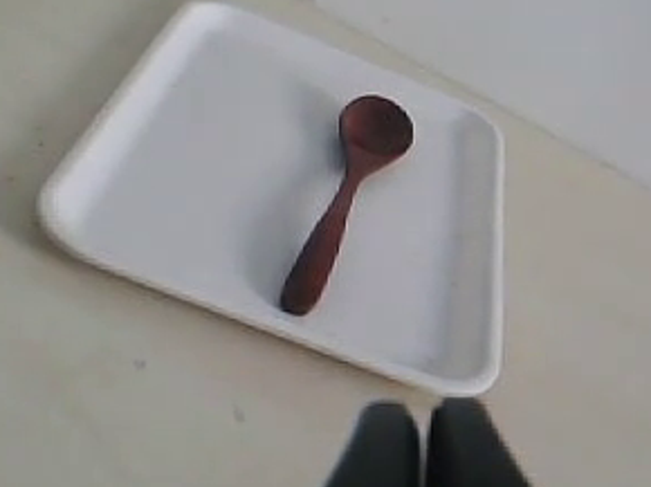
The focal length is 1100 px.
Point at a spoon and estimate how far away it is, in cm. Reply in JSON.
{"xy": [376, 129], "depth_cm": 57.5}
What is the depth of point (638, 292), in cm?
58.0
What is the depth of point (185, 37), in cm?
58.9
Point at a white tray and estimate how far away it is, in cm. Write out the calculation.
Location: (196, 187)
Edge pixels: (102, 112), (502, 266)
Size in the image = sqrt((502 - 102)^2 + (266 - 112)^2) = 429 px
True size: about 19.5 cm
Distance from the camera = focal length * true size / size in the image = 1100 * 19.5 / 429 = 50.0 cm
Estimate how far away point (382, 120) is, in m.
0.581
